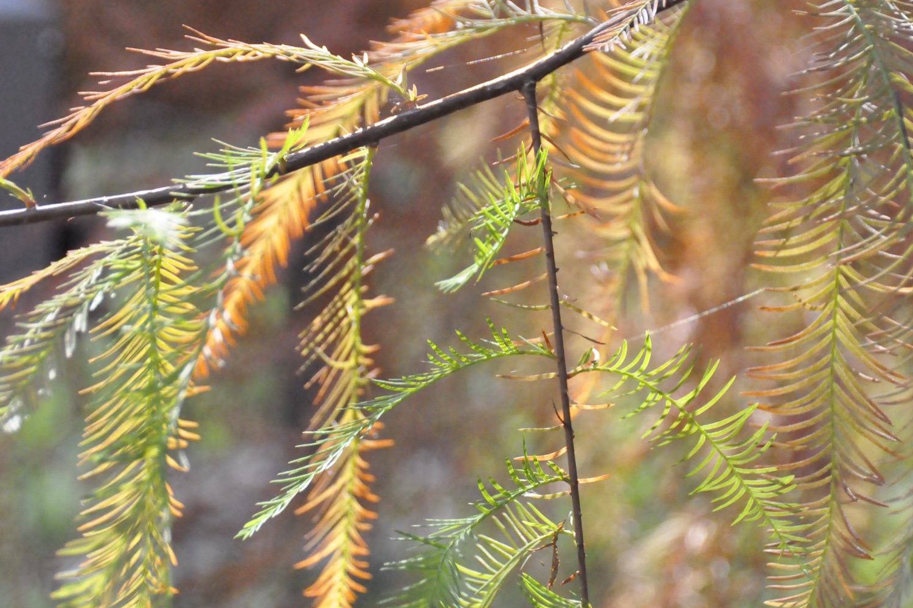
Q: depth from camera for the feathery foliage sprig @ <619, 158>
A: 287 millimeters.
